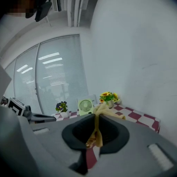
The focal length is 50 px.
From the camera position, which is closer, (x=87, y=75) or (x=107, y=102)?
(x=107, y=102)

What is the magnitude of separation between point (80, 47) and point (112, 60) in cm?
94.0

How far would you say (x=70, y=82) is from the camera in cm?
100.5

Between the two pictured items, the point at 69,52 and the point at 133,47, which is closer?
the point at 133,47

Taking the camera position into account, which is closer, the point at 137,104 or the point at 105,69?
the point at 137,104

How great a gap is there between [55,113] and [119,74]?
2.781ft

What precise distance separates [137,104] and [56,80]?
1.24 m

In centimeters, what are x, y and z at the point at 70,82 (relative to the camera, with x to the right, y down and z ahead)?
(-36.0, -12.3, 100.3)

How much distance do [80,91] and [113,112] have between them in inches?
30.02

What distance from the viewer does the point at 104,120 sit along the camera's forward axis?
3.09 inches

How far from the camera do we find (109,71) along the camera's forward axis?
578mm

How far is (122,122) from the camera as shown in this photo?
57 millimetres

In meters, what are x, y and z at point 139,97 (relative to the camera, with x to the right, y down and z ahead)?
(0.346, 0.062, 0.250)

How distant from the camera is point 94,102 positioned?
101.4cm

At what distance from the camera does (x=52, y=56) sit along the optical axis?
37.25 inches

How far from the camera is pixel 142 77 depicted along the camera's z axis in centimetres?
21.1

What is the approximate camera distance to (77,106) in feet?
3.39
